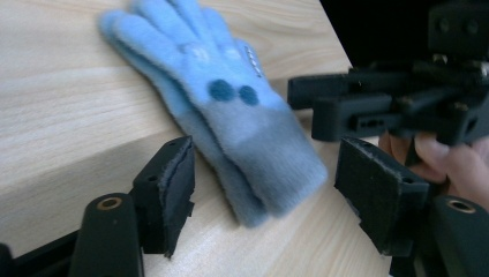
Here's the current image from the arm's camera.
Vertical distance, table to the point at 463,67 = 10.8 cm
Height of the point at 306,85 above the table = 3.0 cm
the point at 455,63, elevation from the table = 10.5 cm
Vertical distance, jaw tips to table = 3.1 cm
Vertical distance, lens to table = 10.2 cm
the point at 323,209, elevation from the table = 0.0 cm
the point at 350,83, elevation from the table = 4.8 cm
